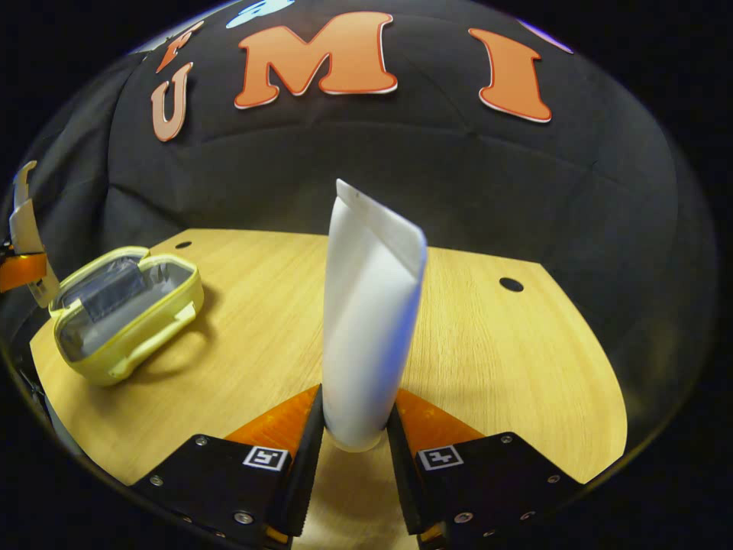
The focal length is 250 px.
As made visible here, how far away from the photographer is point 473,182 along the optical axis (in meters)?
0.404

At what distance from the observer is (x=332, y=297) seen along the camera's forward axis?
0.298 ft

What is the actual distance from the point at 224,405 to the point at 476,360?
0.282 metres

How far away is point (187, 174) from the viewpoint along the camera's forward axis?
0.494m

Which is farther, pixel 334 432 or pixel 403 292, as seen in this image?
pixel 334 432

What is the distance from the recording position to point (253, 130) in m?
0.403

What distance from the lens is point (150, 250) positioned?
1.718ft

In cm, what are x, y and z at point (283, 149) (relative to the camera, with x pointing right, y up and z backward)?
(-16.9, 30.3, -43.1)

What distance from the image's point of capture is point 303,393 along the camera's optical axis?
5.08 inches

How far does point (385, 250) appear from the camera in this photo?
75 mm

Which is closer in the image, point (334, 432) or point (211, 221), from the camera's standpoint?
point (334, 432)

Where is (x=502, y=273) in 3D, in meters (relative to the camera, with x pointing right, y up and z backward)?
(0.272, 0.004, -0.436)

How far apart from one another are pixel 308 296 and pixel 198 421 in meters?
0.250

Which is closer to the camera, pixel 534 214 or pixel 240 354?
pixel 240 354

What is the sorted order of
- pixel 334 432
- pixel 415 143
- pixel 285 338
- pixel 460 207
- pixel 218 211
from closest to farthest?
pixel 334 432 → pixel 285 338 → pixel 415 143 → pixel 460 207 → pixel 218 211

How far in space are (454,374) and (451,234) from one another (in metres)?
0.349

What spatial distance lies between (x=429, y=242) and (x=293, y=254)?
0.957 feet

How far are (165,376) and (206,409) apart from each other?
83mm

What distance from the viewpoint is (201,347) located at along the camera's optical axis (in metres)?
0.243

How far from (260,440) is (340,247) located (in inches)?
3.88

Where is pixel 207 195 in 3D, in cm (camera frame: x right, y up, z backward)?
(-43.6, 25.7, -53.8)

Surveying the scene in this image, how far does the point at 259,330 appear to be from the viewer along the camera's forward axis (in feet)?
0.929

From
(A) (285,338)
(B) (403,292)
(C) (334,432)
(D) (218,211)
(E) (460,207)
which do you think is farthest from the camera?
(D) (218,211)
